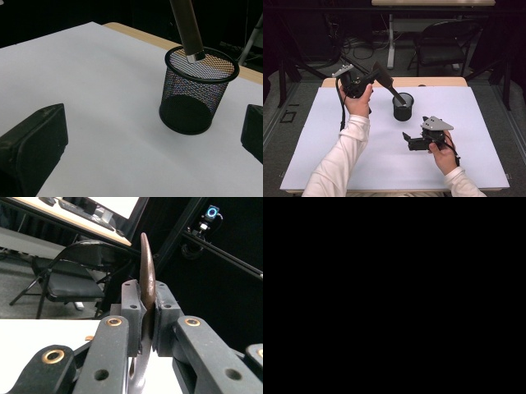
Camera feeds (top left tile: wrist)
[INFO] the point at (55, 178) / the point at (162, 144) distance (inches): 5.3
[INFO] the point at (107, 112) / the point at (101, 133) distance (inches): 1.6
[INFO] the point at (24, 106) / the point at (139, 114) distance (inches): 7.3
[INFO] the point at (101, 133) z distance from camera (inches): 9.9
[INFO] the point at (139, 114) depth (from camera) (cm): 28.1
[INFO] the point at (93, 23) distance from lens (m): 0.574
